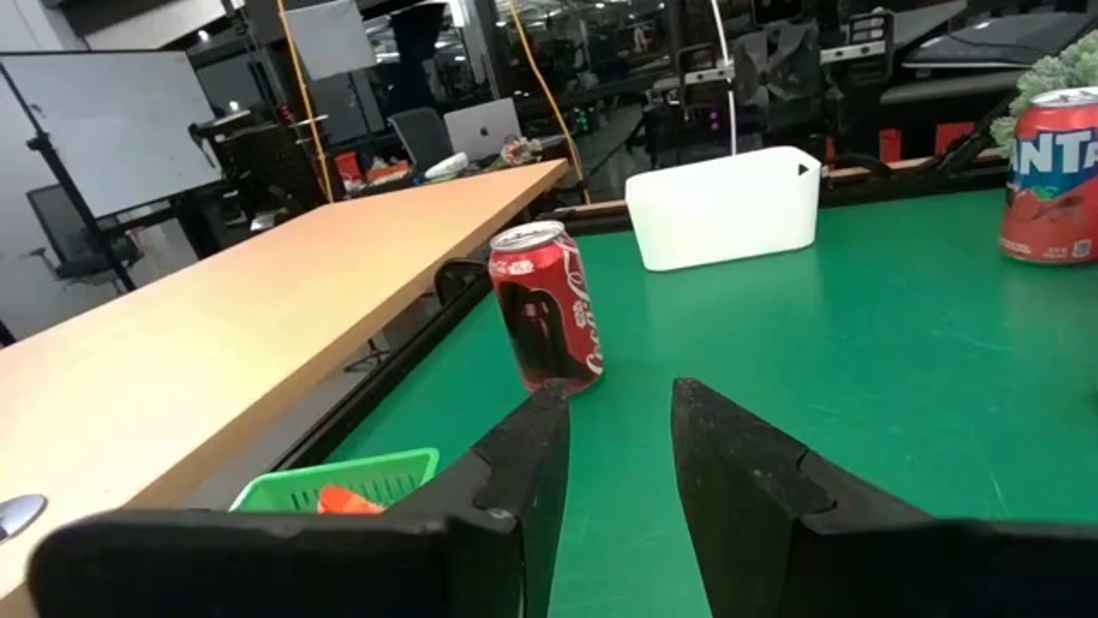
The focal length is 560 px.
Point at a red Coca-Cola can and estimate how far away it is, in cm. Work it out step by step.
Pixel: (536, 266)
Opposite edges: (506, 318), (589, 298)
Apparent span = sqrt((589 - 506)^2 + (318 - 298)^2) = 85 px
True span: about 6.2 cm
Distance = focal length * true span / apparent span = 560 * 6.2 / 85 = 40.8 cm
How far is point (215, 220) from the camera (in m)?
3.235
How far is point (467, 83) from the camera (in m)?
3.100
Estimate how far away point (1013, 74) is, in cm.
83.2
